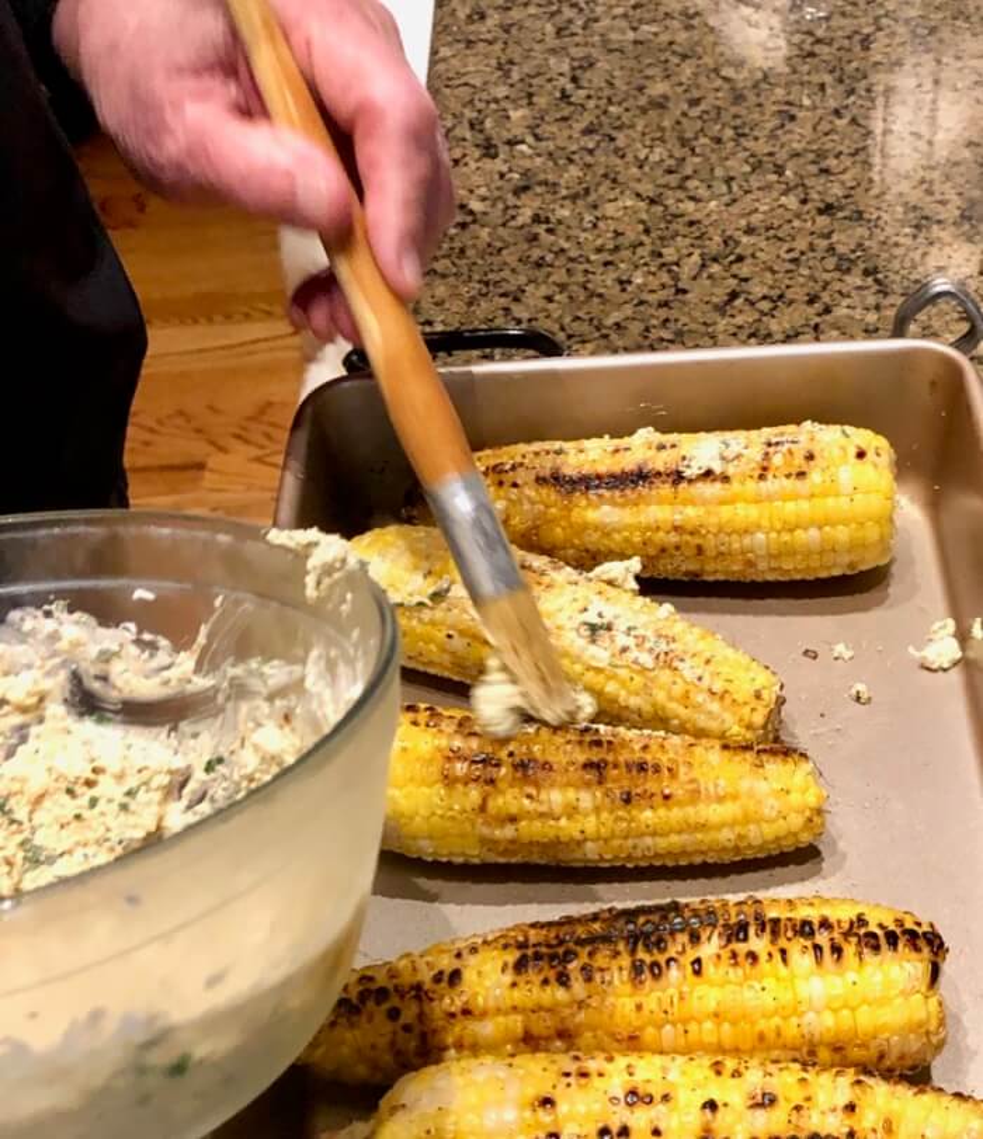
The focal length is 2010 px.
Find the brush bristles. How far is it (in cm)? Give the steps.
Location: (530, 656)
Edge pixels: (499, 597), (563, 723)
Size in the image = sqrt((563 - 499)^2 + (723 - 597)^2) = 141 px
Real size: about 4.5 cm
Distance from the camera = focal length * real size / size in the image = 2010 * 4.5 / 141 = 64.1 cm
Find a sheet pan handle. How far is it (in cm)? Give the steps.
Location: (475, 344)
Edge pixels: (346, 356), (556, 339)
Size in the image = sqrt((556 - 346)^2 + (356 - 339)^2) = 211 px
Real size: about 8.1 cm
Distance from the camera = focal length * real size / size in the image = 2010 * 8.1 / 211 = 77.2 cm
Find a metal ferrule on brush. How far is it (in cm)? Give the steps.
Location: (475, 537)
Edge pixels: (450, 479), (502, 596)
Size in the image = sqrt((502 - 450)^2 + (596 - 479)^2) = 128 px
Real size: about 3.9 cm
Distance from the camera = focal length * real size / size in the image = 2010 * 3.9 / 128 = 61.2 cm
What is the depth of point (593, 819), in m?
0.651
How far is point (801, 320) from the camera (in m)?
0.816
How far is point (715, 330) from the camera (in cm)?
81.6
